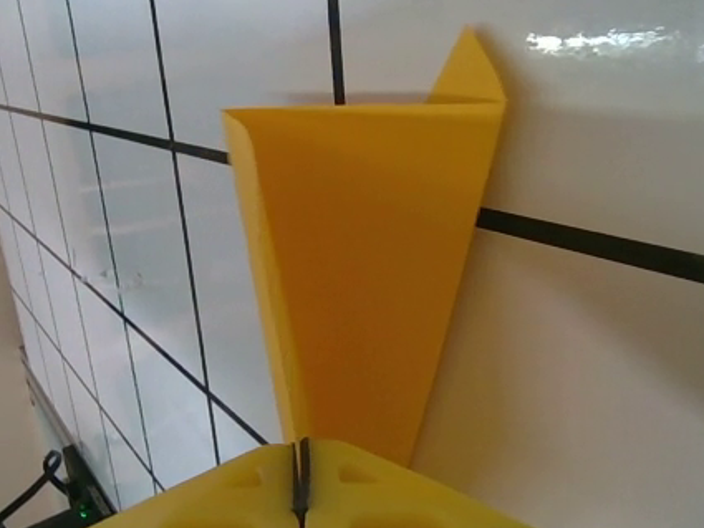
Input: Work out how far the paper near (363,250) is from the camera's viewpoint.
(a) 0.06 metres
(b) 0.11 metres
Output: b
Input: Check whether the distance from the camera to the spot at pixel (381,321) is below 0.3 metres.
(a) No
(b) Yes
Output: b
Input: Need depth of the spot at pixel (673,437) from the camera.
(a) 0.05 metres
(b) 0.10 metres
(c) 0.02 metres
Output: b
